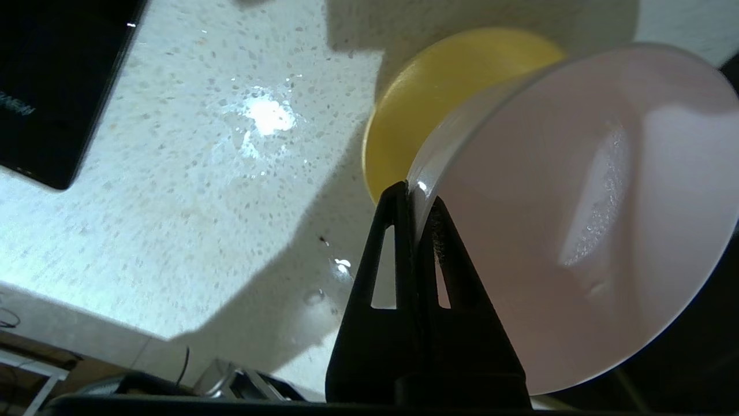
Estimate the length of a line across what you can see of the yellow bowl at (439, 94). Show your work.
True size ≈ 11.5 cm
Edges: (362, 155), (522, 31)
Apparent size = √((522 - 362)² + (155 - 31)²) = 202 px
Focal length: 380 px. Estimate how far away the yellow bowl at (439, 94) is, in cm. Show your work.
Distance from the camera = focal length · true size / apparent size = 380 · 11.5 / 202 = 21.6 cm
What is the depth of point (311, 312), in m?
0.317
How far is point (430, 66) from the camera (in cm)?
21.8
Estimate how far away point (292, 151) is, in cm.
24.1
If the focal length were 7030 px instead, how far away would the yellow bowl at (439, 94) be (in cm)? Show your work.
Distance from the camera = focal length · true size / apparent size = 7030 · 11.5 / 202 = 400.2 cm
